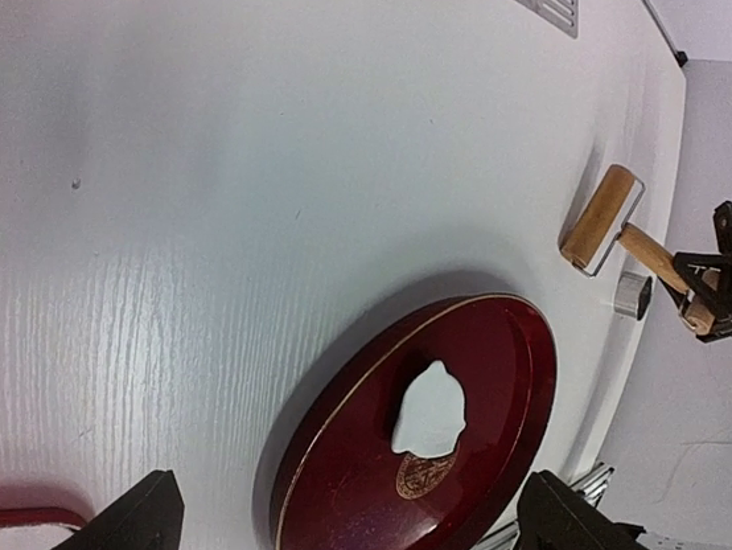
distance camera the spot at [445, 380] 308 mm
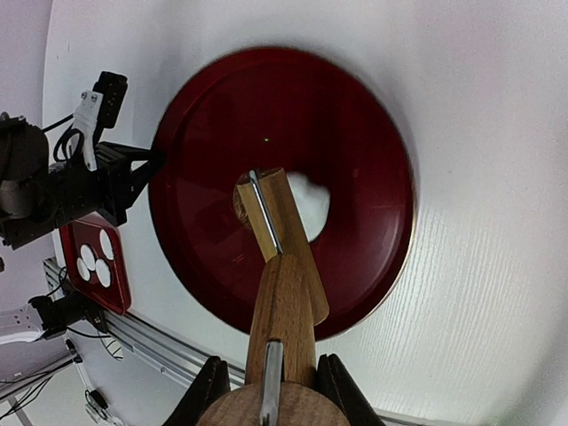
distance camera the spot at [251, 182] 164 mm
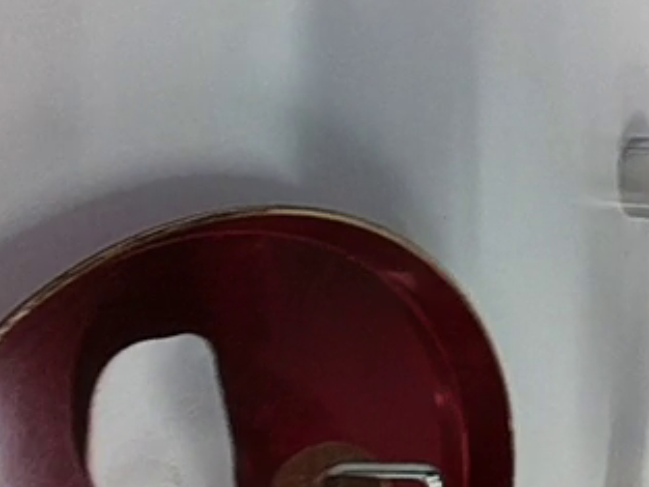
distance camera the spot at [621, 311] 457 mm
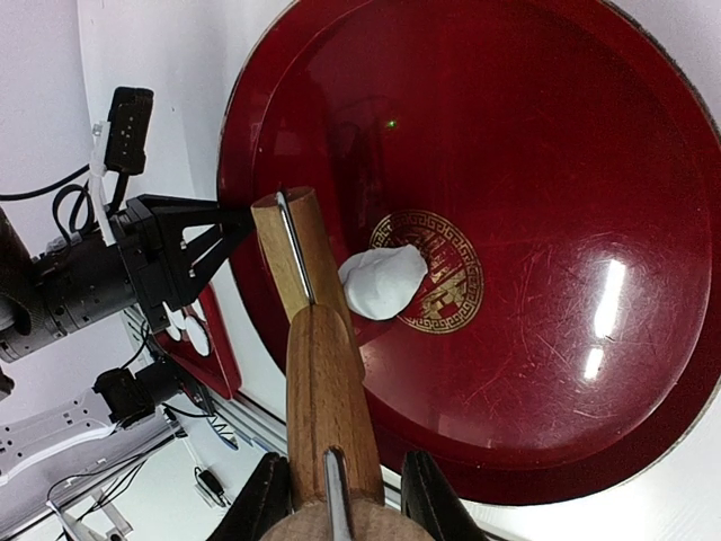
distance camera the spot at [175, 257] 227 mm
